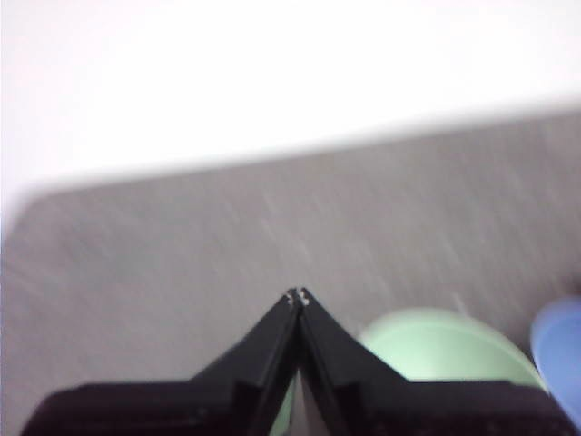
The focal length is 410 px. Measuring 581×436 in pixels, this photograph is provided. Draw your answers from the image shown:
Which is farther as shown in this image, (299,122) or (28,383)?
(299,122)

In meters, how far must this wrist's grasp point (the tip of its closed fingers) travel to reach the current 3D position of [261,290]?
0.387

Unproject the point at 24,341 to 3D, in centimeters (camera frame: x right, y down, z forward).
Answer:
(-30.7, 13.9, 46.5)

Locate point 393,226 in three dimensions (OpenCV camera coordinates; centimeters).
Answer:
(14.1, 1.2, 60.6)

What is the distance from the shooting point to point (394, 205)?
25.69 inches

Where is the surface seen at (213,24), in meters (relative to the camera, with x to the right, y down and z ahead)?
(-0.146, -0.338, 0.722)

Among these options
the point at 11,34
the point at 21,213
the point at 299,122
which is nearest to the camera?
the point at 11,34

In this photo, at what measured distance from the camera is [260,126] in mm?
848

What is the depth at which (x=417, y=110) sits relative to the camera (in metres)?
0.917

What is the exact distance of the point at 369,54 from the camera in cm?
82.3

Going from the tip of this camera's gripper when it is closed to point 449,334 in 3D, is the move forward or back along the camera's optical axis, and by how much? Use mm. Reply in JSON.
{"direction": "forward", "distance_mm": 241}

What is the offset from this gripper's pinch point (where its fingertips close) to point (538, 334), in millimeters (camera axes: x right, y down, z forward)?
(211, 74, 229)

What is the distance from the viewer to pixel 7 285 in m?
0.548

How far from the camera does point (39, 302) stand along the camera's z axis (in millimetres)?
518

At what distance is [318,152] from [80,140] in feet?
1.474

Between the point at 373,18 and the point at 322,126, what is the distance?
225 millimetres

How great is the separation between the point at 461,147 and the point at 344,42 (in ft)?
0.999

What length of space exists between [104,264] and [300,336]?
53.4 centimetres

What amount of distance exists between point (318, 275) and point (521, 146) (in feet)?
1.699

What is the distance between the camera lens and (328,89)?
84.2cm

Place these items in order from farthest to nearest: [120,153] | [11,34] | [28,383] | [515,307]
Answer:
[120,153] > [11,34] > [515,307] > [28,383]

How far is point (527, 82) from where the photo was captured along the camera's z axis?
0.951 m

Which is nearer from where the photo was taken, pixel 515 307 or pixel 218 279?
pixel 515 307

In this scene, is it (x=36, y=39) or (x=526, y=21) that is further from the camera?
(x=526, y=21)

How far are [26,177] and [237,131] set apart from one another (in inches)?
15.90

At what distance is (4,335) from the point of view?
1.558 ft

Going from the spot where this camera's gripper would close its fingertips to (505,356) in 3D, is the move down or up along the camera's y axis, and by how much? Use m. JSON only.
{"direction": "down", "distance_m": 0.088}
